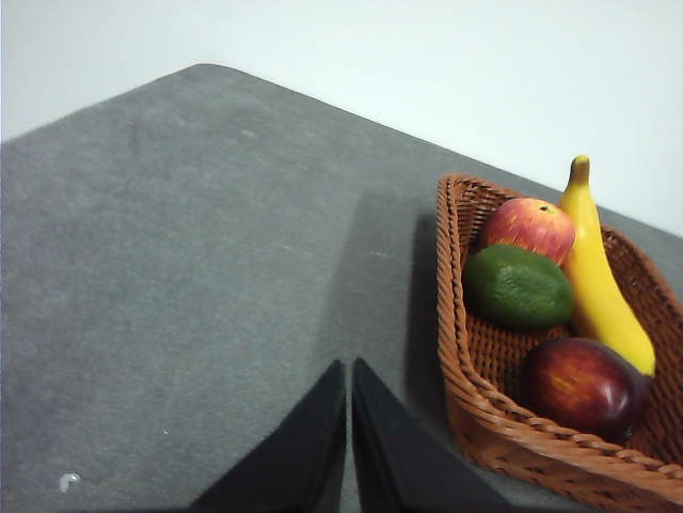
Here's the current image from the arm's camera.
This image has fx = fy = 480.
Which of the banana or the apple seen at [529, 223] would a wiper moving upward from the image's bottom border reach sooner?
The banana
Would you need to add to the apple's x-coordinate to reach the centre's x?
No
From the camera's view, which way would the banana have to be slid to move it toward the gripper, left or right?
Left
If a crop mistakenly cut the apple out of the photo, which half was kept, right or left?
Left
